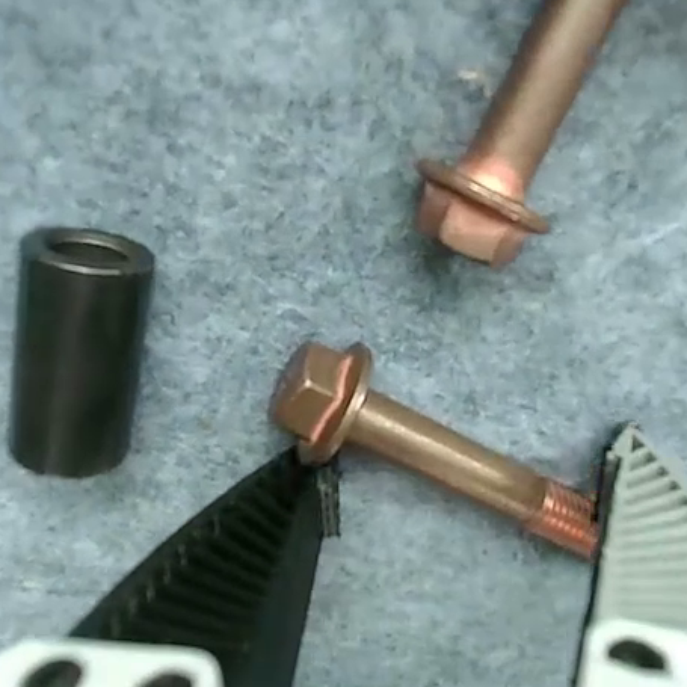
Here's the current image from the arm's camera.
**Question:** Quick one: depth of the copper bolt at (426, 459) in centimeters? Number only.
**Answer:** 11.1

**Question:** So how long's the black sleeve at (79, 351) in centimeters? Number only.
**Answer:** 3.7

